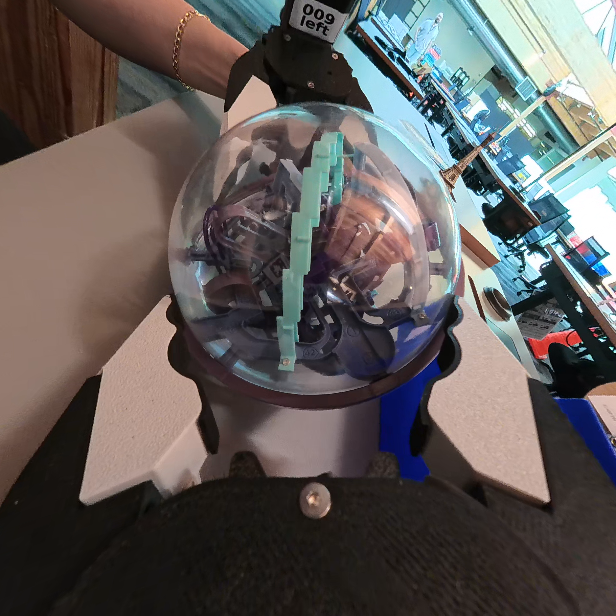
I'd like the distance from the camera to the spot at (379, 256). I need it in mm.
About 108 millimeters.
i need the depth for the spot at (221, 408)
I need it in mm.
About 171 millimeters.
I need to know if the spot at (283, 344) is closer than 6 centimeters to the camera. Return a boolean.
False
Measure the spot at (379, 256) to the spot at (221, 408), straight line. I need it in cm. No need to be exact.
About 13 centimeters.
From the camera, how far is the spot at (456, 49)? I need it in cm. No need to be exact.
About 492 centimeters.
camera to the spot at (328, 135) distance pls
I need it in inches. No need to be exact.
About 4 inches.
